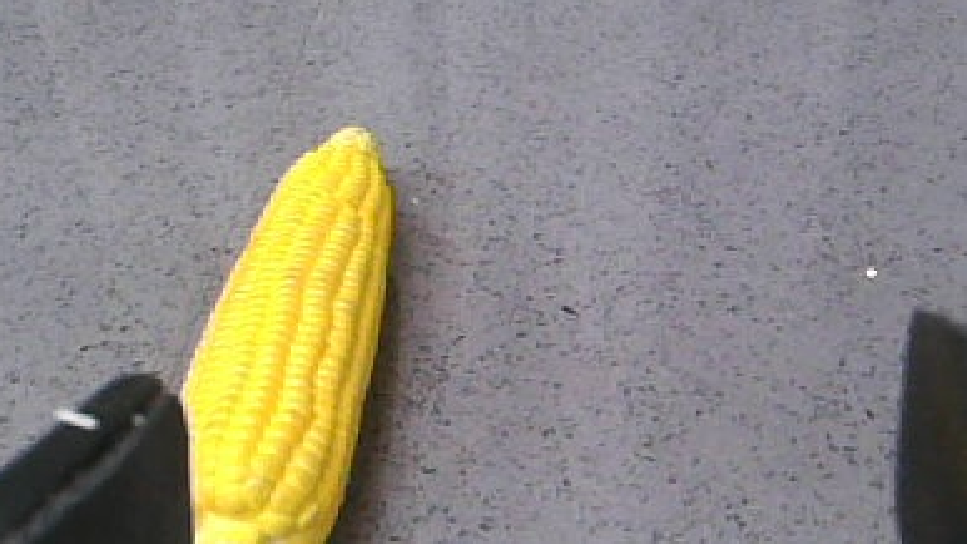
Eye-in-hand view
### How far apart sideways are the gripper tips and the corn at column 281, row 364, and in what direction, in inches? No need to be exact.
3 inches left.

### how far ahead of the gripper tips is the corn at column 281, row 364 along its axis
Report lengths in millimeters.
Approx. 187 millimeters.

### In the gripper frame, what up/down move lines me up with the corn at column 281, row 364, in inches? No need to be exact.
4 inches down.

